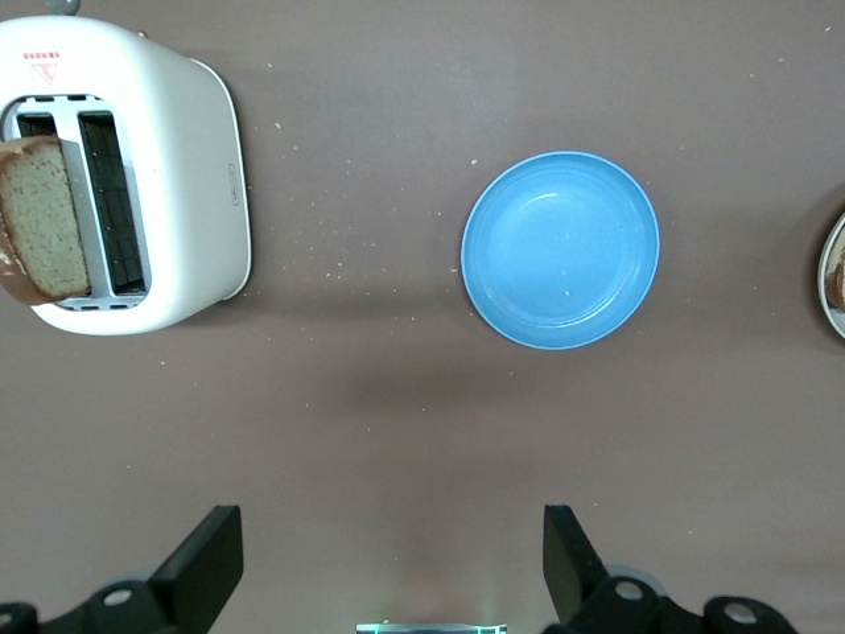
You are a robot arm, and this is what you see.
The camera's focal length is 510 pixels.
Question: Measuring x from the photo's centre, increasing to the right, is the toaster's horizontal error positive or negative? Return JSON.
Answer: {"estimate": "negative"}

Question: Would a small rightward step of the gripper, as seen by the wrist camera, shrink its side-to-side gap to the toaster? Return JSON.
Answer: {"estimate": "no"}

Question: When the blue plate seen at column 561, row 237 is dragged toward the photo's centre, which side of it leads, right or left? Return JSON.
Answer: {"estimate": "left"}

